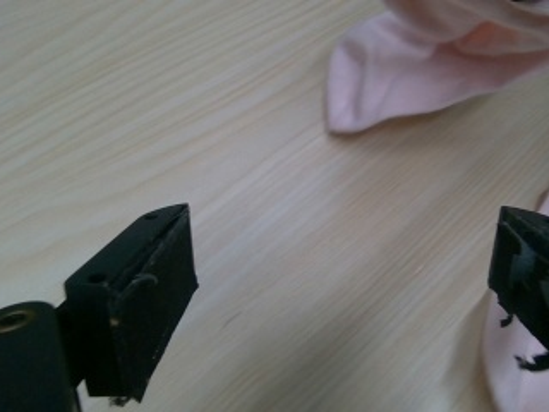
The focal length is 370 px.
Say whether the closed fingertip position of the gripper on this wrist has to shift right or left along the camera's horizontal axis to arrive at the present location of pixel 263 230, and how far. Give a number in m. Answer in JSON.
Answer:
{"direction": "left", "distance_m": 0.025}

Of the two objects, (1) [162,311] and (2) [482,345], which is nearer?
(1) [162,311]

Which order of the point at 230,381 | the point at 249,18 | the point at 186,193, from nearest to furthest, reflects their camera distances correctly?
the point at 230,381, the point at 186,193, the point at 249,18

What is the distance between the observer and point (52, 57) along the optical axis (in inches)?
8.13

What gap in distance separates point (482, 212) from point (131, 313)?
15.2 centimetres

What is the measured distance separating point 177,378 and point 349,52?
17.8cm

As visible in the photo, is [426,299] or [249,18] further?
[249,18]

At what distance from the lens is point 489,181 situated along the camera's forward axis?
169 mm

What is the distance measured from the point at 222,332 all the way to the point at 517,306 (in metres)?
0.098

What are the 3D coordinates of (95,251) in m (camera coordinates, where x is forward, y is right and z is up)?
(0.155, -0.071, -0.018)

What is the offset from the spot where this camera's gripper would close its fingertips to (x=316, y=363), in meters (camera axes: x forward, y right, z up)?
(0.021, -0.005, -0.049)

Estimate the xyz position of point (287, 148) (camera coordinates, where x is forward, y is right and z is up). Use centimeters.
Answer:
(17.8, 0.7, 2.7)

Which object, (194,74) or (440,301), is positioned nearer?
(440,301)

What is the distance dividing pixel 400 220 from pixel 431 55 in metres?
0.087

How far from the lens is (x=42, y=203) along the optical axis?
16.5 cm

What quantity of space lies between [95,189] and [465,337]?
16.4 cm

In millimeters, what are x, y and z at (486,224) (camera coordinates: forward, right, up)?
(158, 95, -8)

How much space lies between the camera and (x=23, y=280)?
0.489 ft

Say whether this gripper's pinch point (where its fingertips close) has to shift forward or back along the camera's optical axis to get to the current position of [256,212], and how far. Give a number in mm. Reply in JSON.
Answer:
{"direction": "forward", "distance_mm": 50}

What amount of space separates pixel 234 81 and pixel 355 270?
11.7 centimetres

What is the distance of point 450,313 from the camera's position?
14.0cm

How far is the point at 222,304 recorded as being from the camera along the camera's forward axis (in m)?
0.144

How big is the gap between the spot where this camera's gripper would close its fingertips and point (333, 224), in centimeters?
4.7

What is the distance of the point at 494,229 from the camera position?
15.7cm

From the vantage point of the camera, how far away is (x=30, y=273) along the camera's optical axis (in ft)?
0.493

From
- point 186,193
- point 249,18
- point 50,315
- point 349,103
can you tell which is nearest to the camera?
point 50,315

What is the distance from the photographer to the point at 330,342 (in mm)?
136
